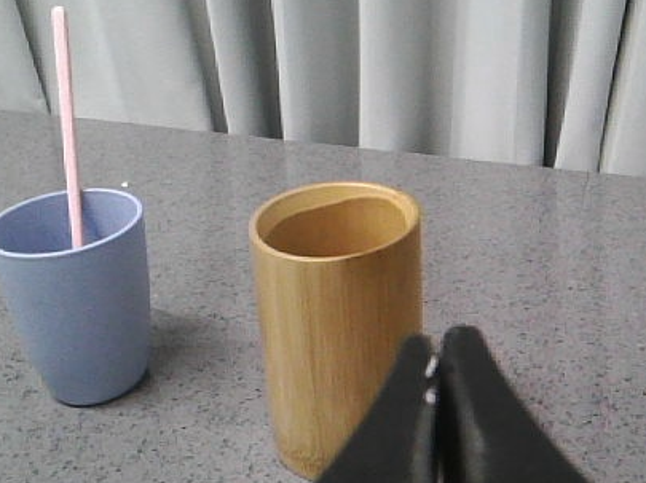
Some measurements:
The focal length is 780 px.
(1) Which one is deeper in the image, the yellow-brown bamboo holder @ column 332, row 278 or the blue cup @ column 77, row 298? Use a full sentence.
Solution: In terms of distance to the camera, between the blue cup @ column 77, row 298 and the yellow-brown bamboo holder @ column 332, row 278 the larger belongs to the blue cup.
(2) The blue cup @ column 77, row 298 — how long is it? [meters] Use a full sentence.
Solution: The length of the blue cup @ column 77, row 298 is about 0.121 metres.
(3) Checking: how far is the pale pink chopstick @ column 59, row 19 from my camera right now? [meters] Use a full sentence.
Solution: From where the picture was taken, the pale pink chopstick @ column 59, row 19 is about 0.452 metres away.
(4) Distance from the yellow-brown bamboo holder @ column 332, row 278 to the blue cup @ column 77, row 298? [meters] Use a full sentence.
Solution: The distance from the blue cup @ column 77, row 298 to the yellow-brown bamboo holder @ column 332, row 278 is 0.152 metres.
